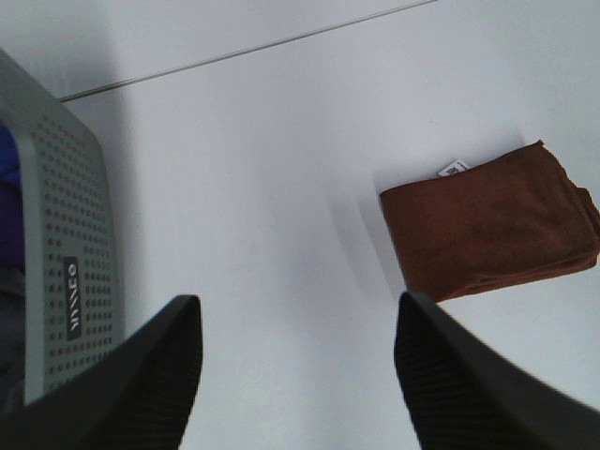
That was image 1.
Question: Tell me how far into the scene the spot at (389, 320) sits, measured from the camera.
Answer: ~16.9 inches.

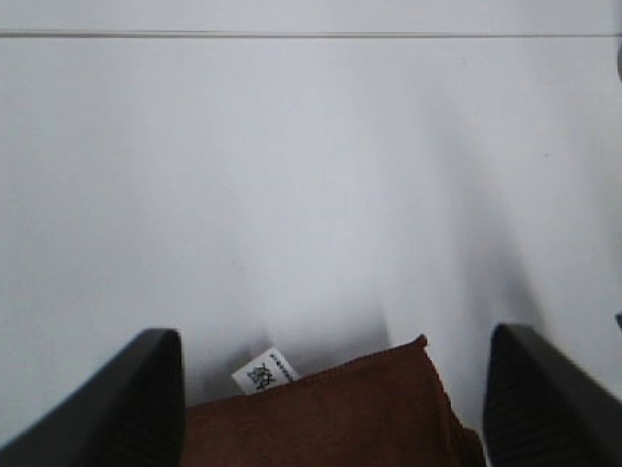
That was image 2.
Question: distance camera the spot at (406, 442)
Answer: ~13.6 inches.

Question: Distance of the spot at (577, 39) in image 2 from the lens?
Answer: ~20.2 inches.

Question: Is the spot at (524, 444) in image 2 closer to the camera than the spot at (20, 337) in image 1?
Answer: Yes.

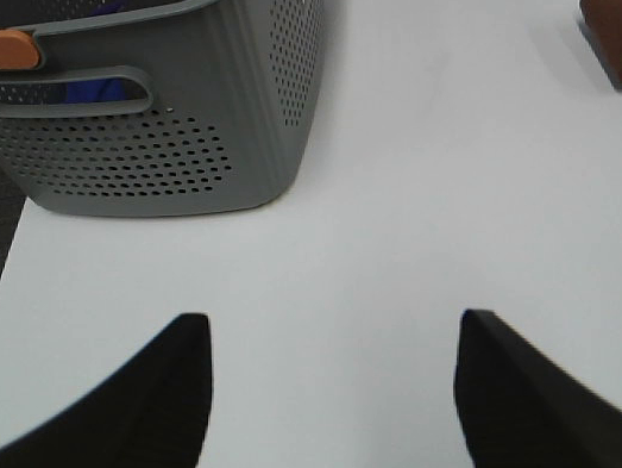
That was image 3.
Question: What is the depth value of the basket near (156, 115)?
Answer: ~15.1 inches.

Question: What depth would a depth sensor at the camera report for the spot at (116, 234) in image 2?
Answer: ~13.6 inches.

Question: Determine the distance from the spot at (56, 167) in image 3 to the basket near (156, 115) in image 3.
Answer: ~4.2 inches.

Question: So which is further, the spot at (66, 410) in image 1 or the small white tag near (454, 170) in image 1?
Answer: The small white tag near (454, 170) in image 1.

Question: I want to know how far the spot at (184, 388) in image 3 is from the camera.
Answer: ~4.0 inches.

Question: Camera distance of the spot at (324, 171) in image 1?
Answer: ~17.9 inches.

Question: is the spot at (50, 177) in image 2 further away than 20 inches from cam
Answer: No.

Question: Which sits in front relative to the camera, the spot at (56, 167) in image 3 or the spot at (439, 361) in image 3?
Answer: The spot at (439, 361) in image 3.

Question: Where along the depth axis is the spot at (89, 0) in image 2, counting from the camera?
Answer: ~14.4 inches.

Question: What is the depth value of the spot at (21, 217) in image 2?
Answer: ~13.0 inches.

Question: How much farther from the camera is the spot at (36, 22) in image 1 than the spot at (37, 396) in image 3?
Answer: 2.9 inches.

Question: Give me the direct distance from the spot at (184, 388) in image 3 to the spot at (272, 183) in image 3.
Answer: ~14.2 inches.

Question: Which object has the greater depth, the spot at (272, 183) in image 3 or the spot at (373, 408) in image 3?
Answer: The spot at (272, 183) in image 3.

